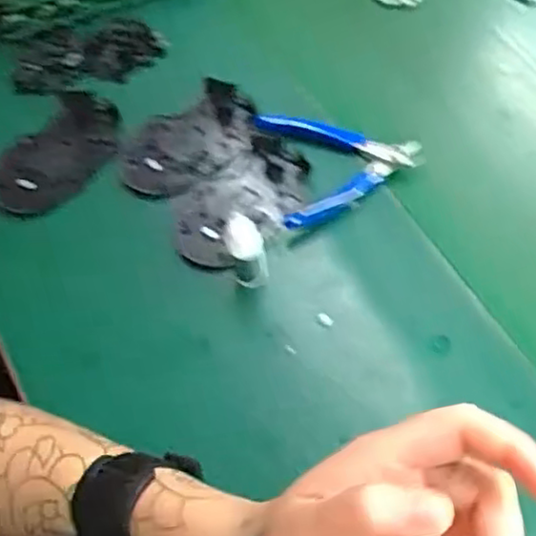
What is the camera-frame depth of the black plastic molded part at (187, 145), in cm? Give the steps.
Edge pixels: (126, 188), (248, 98)
Actual span parallel to the image plane ≈ 11.9 cm
Span in the image = √((248 - 126)² + (188 - 98)²) = 152 px
Focal length ≈ 670 px
Distance = focal length · actual span / span in the image = 670 · 11.9 / 152 = 52.5 cm
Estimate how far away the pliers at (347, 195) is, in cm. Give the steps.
Edge pixels: (254, 120), (421, 151)
Actual span parallel to the image plane ≈ 13.1 cm
Span in the image = √((421 - 254)² + (151 - 120)²) = 170 px
Distance = focal length · actual span / span in the image = 670 · 13.1 / 170 = 51.6 cm
